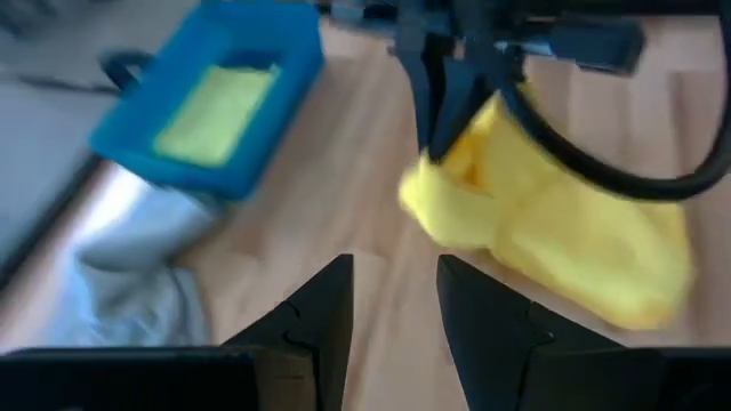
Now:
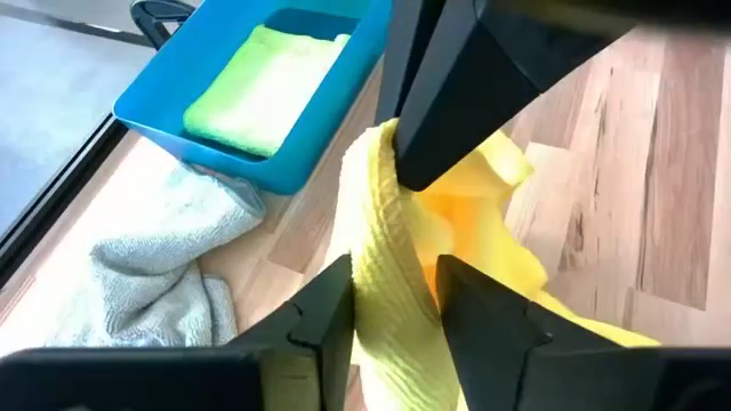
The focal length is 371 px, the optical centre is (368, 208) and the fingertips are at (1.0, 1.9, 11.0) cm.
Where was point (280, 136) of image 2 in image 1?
[231, 150]
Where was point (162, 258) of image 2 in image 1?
[139, 257]
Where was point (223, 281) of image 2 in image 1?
[189, 271]
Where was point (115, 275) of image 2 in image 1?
[100, 273]
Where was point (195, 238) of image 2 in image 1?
[166, 238]
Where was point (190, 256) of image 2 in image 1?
[161, 253]
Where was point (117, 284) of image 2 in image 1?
[101, 280]
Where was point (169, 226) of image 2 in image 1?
[143, 231]
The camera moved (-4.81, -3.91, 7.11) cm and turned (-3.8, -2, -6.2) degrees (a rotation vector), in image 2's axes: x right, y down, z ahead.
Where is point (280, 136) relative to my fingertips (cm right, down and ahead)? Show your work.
Same point in image 1: (231, 150)
Lens distortion: small
With the camera's turn undone = (231, 150) rotated by (3.8, 2, 6.2) degrees = (252, 112)
Disparity in x = 252 − 280 = -28 px
Pixels from centre = 252 − 368 = -116 px
Depth = (focal length × move right − pixels from centre × move ahead) ÷ disparity = (371 × (-4.81) − (-116) × 7.11) ÷ (-28) = (-1784.51 − (-824.76)) ÷ (-28) = -959.75 ÷ (-28) = 34.3 cm
Right of the camera = (x − centre x) × depth ÷ focal length = (280 − 368) × 34.3 ÷ 371 = -8.1 cm
Down from the camera = (y − centre y) × depth ÷ focal length = (136 − 208) × 34.3 ÷ 371 = -6.7 cm
From the fingertips = (right, down, depth) − fingertips = (-8.1, -6.7, 34.3) − (1.0, 1.9, 11.0) = (-9.1, -8.6, 23.3) cm
Would the fingertips close on that exact spot? no
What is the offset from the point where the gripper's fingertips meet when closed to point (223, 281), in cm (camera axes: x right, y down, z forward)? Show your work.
Same point in image 1: (189, 271)
Lens distortion: small
With the camera's turn undone = (189, 271) rotated by (3.8, 2, 6.2) degrees = (202, 227)
Disparity in y = 227 − 281 = -54 px
Pixels from centre = 227 − 208 = 19 px
Depth = (focal length × move down − pixels from centre × move ahead) ÷ disparity = (371 × (-3.91) − 19 × 7.11) ÷ (-54) = (-1450.61 − 135.09) ÷ (-54) = -1585.7 ÷ (-54) = 29.4 cm
Right of the camera = (x − centre x) × depth ÷ focal length = (223 − 368) × 29.4 ÷ 371 = -11.5 cm
Down from the camera = (y − centre y) × depth ÷ focal length = (281 − 208) × 29.4 ÷ 371 = 5.8 cm
From the fingertips = (right, down, depth) − fingertips = (-11.5, 5.8, 29.4) − (1.0, 1.9, 11.0) = (-12.5, 3.9, 18.4) cm
Would the fingertips close on that exact spot? no
